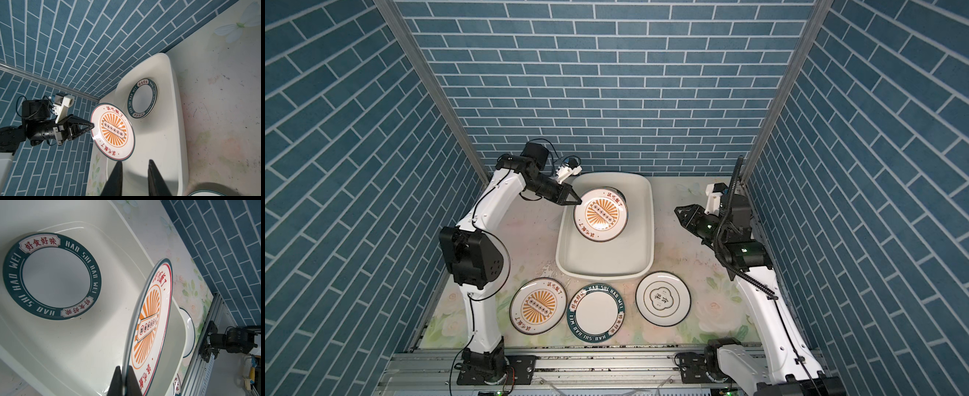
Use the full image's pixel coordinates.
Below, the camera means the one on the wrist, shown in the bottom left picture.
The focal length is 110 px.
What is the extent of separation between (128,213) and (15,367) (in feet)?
1.663

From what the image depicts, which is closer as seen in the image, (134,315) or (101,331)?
(134,315)

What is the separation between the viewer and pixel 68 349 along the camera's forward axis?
0.229m

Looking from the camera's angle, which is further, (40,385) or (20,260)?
(20,260)

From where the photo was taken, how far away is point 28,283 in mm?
206

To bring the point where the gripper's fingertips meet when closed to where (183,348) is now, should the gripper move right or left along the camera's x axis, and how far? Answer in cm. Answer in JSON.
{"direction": "right", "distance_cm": 15.7}

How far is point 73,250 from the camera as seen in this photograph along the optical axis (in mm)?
262

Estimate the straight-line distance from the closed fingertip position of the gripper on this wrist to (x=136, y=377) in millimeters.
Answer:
44

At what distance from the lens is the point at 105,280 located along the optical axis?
1.034ft

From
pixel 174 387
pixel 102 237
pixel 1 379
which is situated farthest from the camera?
pixel 174 387

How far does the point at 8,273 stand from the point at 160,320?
287 millimetres

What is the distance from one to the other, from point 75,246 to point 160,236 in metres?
0.389

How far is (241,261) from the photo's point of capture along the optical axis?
1.913 ft

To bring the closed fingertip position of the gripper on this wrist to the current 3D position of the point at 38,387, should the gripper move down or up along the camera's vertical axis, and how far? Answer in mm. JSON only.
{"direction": "down", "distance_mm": 56}

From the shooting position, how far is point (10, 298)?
0.194 metres

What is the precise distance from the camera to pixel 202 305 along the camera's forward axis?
1.968 ft

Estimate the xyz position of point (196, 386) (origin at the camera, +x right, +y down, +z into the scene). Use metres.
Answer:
(0.275, 0.343, 0.446)

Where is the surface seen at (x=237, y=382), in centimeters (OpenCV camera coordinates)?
(61.6, 45.4, 64.0)

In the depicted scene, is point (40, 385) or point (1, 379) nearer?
point (40, 385)

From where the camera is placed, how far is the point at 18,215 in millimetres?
191

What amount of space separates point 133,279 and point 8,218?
0.281 metres

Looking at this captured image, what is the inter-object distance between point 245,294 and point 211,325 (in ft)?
0.891

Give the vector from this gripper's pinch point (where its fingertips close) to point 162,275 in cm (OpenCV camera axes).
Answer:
(5.0, -8.6, 6.6)

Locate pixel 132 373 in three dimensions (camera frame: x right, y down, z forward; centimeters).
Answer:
(0.1, 5.2, 7.7)

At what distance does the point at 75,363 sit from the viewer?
0.752 feet

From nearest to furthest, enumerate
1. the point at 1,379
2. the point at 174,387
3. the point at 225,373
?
the point at 1,379 < the point at 174,387 < the point at 225,373

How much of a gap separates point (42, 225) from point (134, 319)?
0.289m
